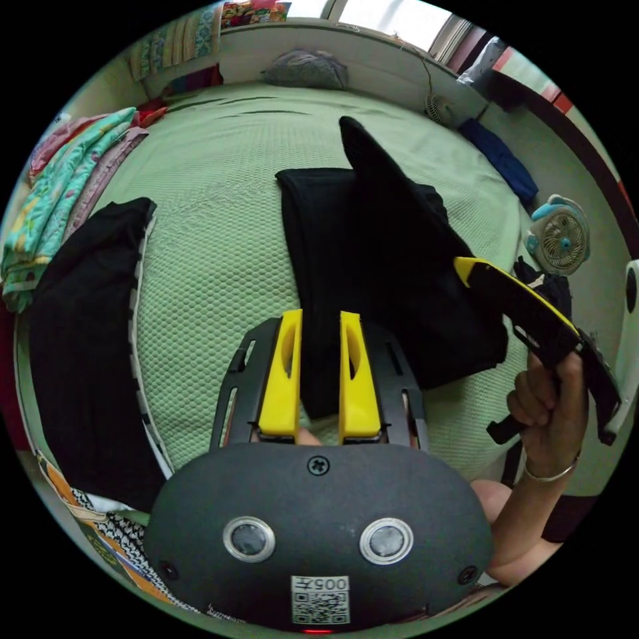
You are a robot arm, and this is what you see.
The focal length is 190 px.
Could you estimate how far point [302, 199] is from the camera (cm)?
19.7

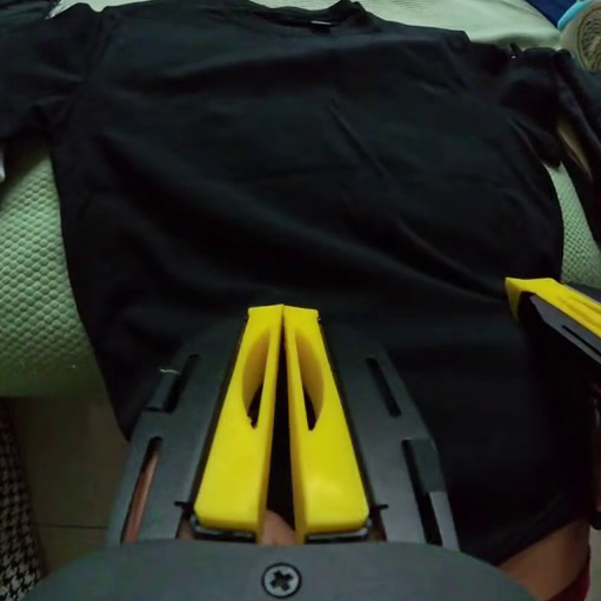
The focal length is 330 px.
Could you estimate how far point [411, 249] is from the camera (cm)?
25.0

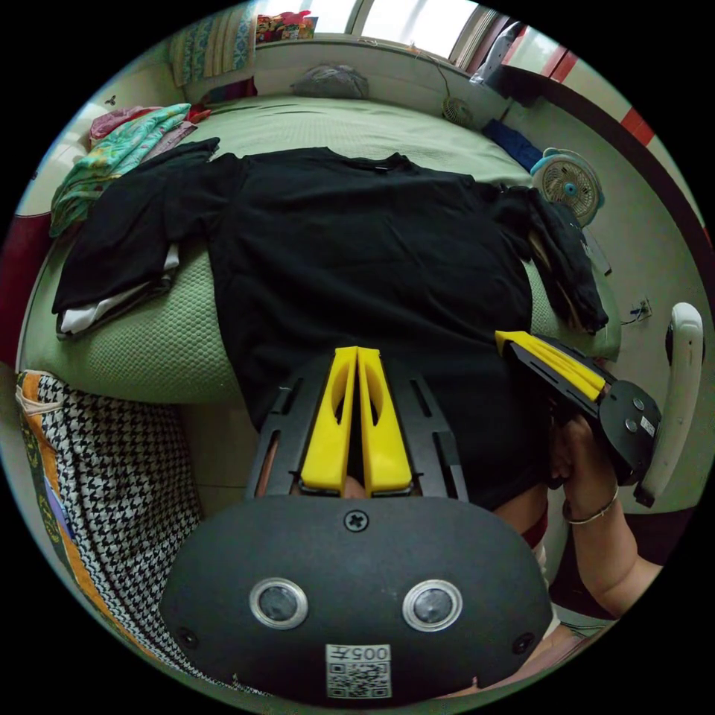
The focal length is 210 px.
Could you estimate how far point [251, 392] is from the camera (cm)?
20.6

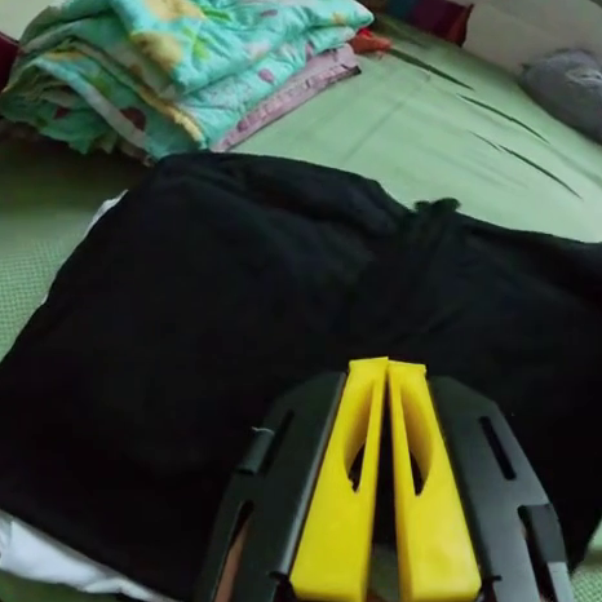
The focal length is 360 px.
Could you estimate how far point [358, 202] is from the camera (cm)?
36.0

